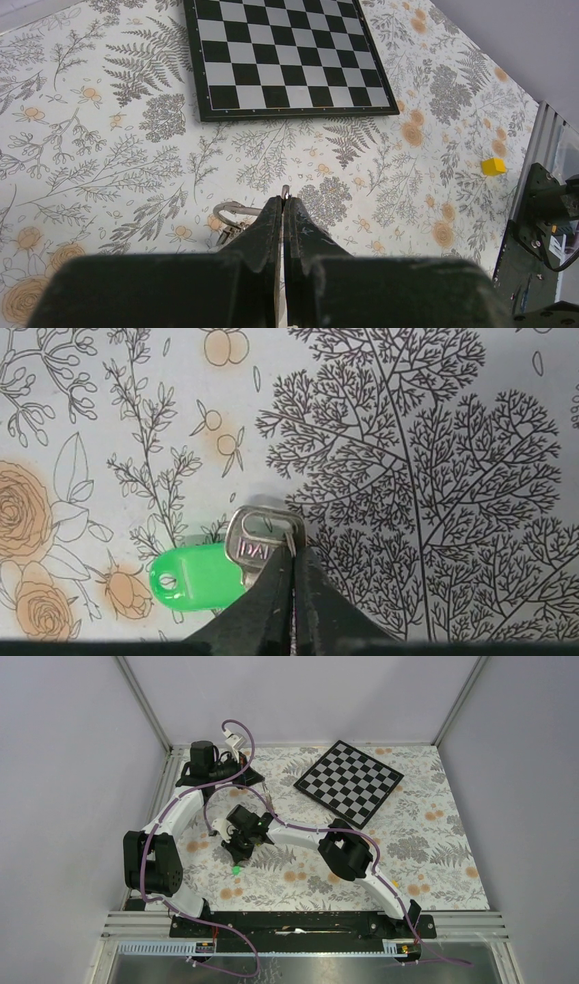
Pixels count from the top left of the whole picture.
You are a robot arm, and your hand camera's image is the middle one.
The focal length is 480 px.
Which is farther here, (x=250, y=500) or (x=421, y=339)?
(x=250, y=500)

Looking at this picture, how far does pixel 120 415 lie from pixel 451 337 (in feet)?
0.35

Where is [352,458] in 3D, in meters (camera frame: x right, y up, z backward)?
(0.019, 0.010, -0.146)

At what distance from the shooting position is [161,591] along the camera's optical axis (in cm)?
16.3

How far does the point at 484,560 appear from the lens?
140 millimetres

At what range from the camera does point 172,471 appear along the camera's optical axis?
162 millimetres

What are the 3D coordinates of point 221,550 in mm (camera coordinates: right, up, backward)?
(-22, -19, -155)

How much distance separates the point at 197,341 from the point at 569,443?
113 mm

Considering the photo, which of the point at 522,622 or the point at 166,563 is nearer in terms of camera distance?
the point at 522,622

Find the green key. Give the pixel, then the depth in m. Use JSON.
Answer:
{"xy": [193, 581], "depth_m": 0.157}

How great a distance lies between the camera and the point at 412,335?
5.35 inches

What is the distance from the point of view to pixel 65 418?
17.0 centimetres

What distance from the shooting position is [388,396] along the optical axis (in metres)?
0.14

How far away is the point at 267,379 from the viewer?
0.15 meters

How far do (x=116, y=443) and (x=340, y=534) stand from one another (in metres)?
0.08

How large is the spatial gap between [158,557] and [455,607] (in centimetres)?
9.6

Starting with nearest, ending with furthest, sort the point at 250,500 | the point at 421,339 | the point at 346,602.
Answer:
the point at 346,602 < the point at 421,339 < the point at 250,500

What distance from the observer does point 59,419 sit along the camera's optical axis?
171 mm
